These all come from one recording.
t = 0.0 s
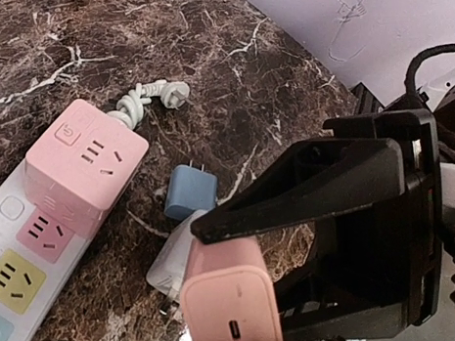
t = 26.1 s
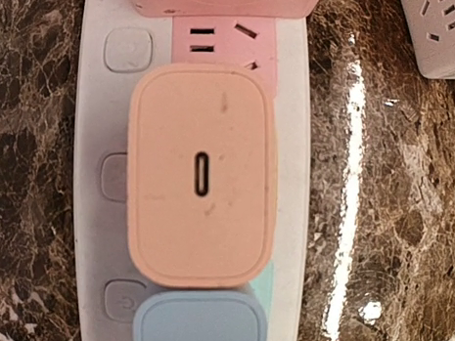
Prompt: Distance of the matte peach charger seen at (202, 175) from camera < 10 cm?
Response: Yes

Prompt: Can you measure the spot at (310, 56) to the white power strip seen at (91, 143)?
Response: Best guess: 9.5 cm.

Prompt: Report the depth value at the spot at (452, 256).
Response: Around 14.1 cm.

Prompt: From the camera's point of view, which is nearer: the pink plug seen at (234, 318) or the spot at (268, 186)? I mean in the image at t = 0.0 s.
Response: The pink plug seen at (234, 318), by the look of it.

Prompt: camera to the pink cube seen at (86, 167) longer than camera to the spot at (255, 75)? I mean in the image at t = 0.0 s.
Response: No

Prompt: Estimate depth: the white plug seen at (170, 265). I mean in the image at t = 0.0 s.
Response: About 21.8 cm from the camera.

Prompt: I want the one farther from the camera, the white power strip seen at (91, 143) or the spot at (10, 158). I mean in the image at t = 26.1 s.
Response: I'd go with the spot at (10, 158).

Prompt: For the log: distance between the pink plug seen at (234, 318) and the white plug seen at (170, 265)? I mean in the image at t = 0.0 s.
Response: ~13.3 cm

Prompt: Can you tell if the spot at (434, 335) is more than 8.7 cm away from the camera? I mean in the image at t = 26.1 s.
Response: Yes

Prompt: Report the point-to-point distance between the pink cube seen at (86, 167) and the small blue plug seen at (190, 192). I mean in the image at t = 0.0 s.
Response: Approximately 11.7 cm.

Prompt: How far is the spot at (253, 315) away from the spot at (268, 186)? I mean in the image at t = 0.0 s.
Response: Around 6.1 cm, point to point.

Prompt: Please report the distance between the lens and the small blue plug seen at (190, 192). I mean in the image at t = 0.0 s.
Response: Maybe 28.6 cm.

